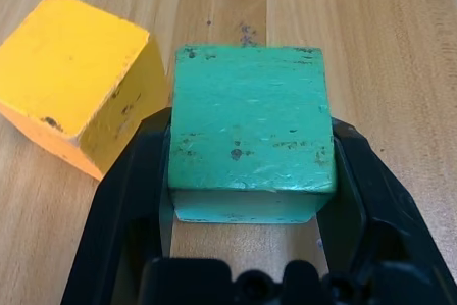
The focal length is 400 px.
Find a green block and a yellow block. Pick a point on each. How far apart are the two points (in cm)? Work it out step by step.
Green block: at (252, 160), depth ~ 10.0 cm
Yellow block: at (75, 79), depth ~ 11.2 cm
Offset across the image ~ 5.2 cm
Depth offset = 11.2 - 10.0 = 1.2 cm
Straight-line distance = sqrt(offset across the image**2 + depth offset**2) = sqrt(5.2**2 + 1.2**2) = 5.3 cm
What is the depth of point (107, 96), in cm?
11.0
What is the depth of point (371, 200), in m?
0.084
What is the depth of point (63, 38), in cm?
11.9
